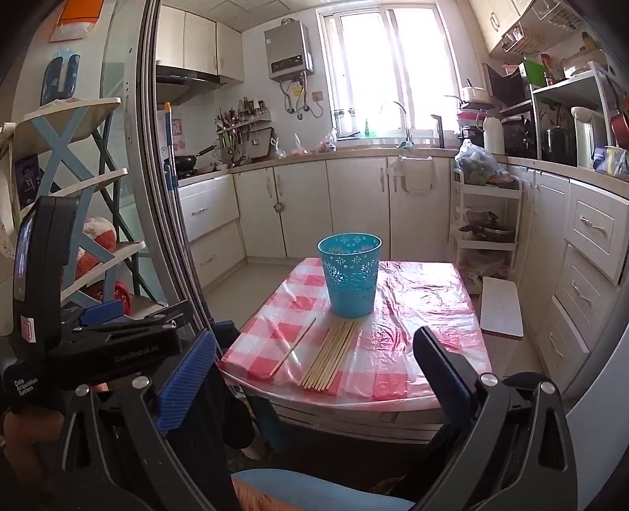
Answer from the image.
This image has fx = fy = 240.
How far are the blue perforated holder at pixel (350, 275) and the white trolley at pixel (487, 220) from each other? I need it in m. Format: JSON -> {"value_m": 1.082}
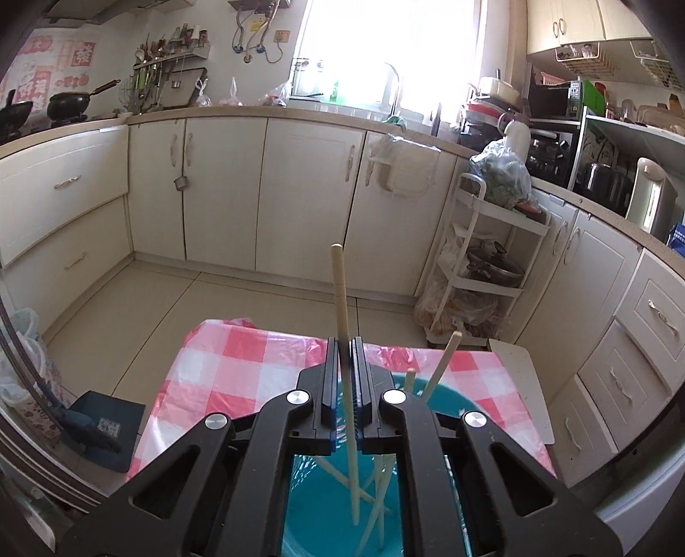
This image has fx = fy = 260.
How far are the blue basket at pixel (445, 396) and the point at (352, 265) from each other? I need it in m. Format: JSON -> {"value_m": 0.861}
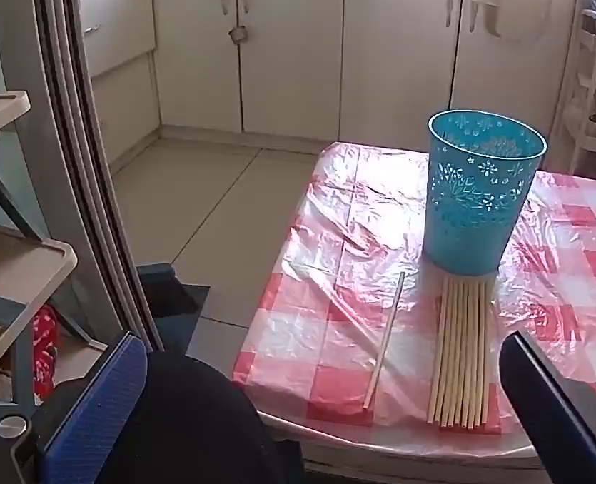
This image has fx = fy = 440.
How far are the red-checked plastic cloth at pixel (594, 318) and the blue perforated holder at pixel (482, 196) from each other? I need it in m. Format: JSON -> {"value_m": 0.199}
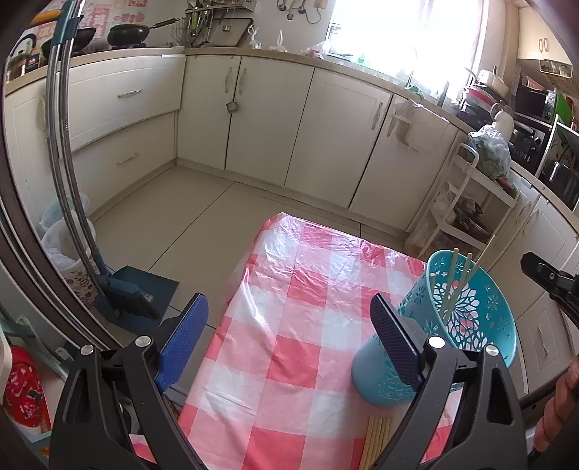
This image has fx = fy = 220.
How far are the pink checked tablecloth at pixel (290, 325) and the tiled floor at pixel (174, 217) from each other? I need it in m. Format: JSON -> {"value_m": 0.899}
